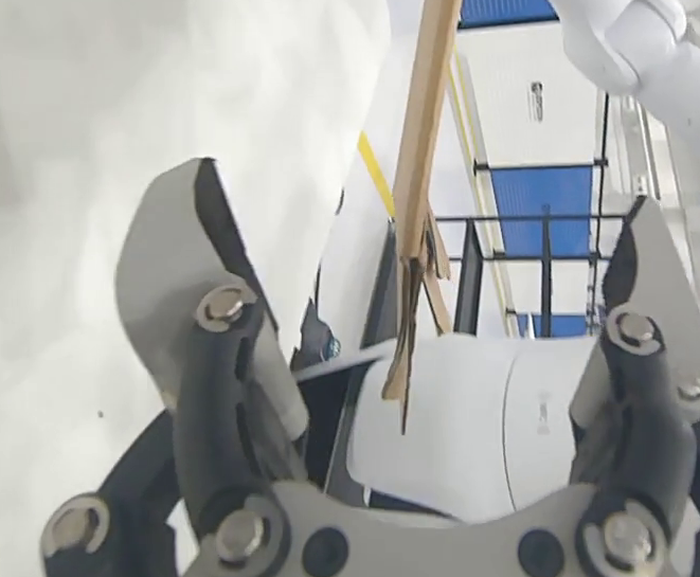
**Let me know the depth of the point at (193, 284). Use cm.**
The depth is 10.0 cm.

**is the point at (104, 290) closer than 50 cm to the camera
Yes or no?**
yes

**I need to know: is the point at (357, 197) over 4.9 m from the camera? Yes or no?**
no

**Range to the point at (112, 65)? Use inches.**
Somewhere near 9.9 in.

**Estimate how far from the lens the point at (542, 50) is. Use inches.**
It's 121.5 in away.

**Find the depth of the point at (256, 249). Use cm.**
Around 38.9 cm.

